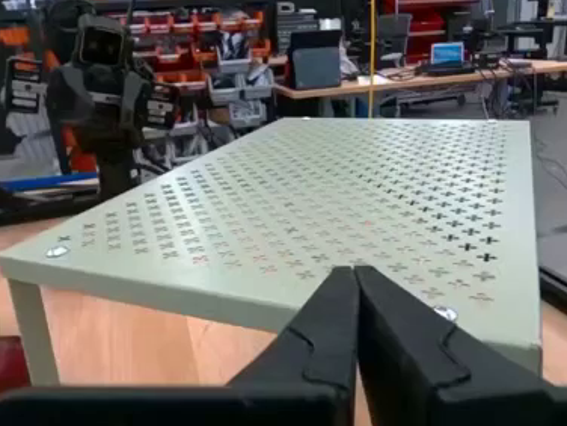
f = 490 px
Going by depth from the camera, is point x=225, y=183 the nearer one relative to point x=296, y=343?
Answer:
No
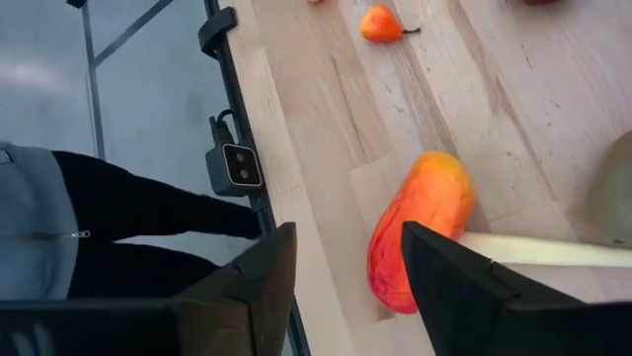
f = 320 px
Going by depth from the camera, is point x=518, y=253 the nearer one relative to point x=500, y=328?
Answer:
No
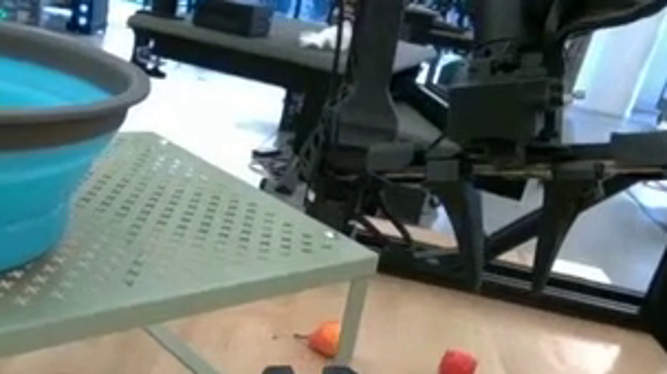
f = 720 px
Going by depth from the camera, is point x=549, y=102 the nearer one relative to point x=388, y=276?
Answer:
Yes
